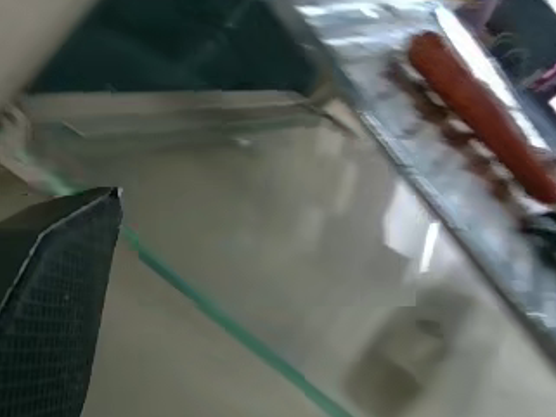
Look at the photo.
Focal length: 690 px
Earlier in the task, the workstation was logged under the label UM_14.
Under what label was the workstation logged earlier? The workstation was logged under the label UM_14.
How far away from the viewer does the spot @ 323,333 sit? 11.6 in
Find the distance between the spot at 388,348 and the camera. 12.7 in
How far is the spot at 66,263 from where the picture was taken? 3.2 in
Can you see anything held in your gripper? No, nothing visible
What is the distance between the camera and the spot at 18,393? 2.7 in
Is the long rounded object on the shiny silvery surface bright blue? No, it is reddish-brown.
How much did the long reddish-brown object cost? Can't tell from the photo
